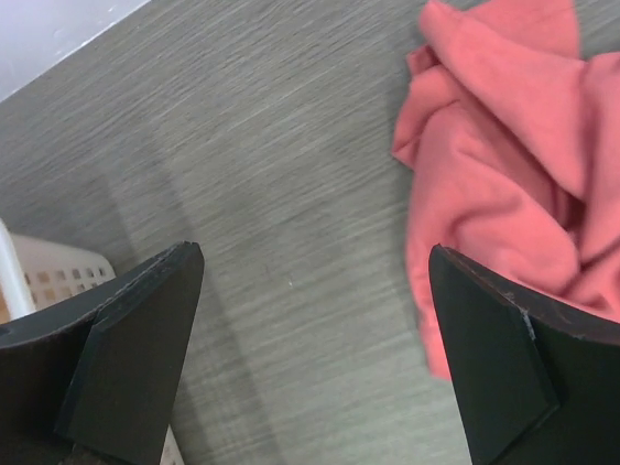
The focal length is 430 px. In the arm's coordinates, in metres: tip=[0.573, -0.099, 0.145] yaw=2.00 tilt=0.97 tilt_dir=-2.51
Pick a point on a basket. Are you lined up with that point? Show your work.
Basket: pixel (41, 272)
Going straight down, the gripper lands at: (372, 244)
Gap right in the picture: about -0.171 m
Gap up in the picture: about -0.014 m
Picture right, in the arm's axes = (cos(yaw), sin(yaw)) = (cos(2.00), sin(2.00)) = (-0.416, 0.909)
Picture up, in the arm's axes = (-sin(yaw), cos(yaw)) = (-0.909, -0.416)
Move = gap right * picture right + gap up * picture up = -0.171 * (-0.416, 0.909) + (-0.014) * (-0.909, -0.416) = (0.084, -0.150) m
New position = tip + move = (0.573, -0.099) + (0.084, -0.150) = (0.657, -0.249) m
Length of the move = sqrt(0.084^2 + (-0.150)^2) = 0.172 m
Lined up (within 0.02 m)? 0.172 >= 0.02, so no
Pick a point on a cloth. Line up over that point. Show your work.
Cloth: pixel (537, 148)
Going straight down, the gripper lands at: (372, 244)
Gap right in the picture: about 0.088 m
Gap up in the picture: about 0.049 m
Picture right, in the arm's axes = (cos(yaw), sin(yaw)) = (cos(2.00), sin(2.00)) = (-0.416, 0.909)
Picture up, in the arm's axes = (-sin(yaw), cos(yaw)) = (-0.909, -0.416)
Move = gap right * picture right + gap up * picture up = 0.088 * (-0.416, 0.909) + 0.049 * (-0.909, -0.416) = (-0.081, 0.060) m
New position = tip + move = (0.573, -0.099) + (-0.081, 0.060) = (0.492, -0.039) m
Length of the move = sqrt((-0.081)^2 + 0.060^2) = 0.101 m
Lined up to begin with (within 0.02 m)? 0.101 >= 0.02, so no
